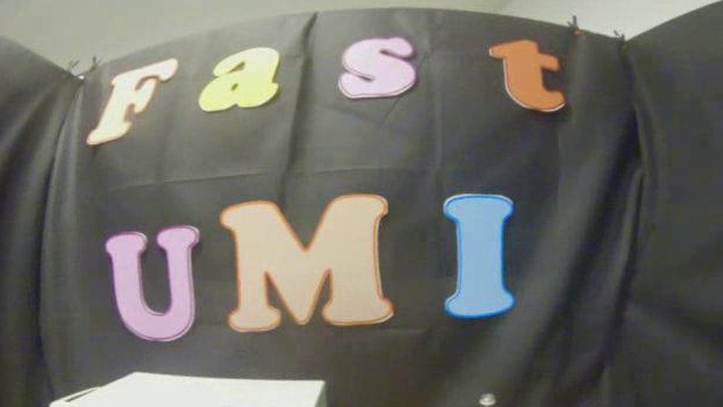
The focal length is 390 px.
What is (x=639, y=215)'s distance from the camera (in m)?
0.806

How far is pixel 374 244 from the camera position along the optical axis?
863mm

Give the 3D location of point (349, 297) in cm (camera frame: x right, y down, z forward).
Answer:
(-3.0, 24.2, 83.3)

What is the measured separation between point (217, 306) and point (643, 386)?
111.8cm

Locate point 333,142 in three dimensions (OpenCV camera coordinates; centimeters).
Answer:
(-7.1, -17.7, 93.6)

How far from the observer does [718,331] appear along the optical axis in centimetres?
47.4

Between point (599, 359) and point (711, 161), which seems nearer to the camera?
point (711, 161)

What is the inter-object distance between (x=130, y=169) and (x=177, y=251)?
35.0 centimetres

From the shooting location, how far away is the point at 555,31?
1.012 m

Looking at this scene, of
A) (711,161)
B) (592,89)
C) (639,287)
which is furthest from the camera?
(592,89)

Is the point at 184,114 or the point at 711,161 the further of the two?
the point at 184,114

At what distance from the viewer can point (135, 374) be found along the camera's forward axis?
2.122ft

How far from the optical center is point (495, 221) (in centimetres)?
86.2

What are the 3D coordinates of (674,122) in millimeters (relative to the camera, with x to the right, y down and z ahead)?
(784, -319, 715)

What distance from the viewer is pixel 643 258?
76.1cm

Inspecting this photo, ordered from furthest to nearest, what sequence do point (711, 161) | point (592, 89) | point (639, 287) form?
point (592, 89) > point (639, 287) > point (711, 161)

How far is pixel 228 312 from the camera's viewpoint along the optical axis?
2.720ft

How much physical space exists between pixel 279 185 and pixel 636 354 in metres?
1.038

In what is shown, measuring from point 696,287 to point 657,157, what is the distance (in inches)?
16.06

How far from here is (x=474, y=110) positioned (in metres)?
0.940

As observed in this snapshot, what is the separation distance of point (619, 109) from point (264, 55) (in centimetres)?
103.0

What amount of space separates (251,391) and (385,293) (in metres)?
0.395

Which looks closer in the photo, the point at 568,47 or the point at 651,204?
the point at 651,204
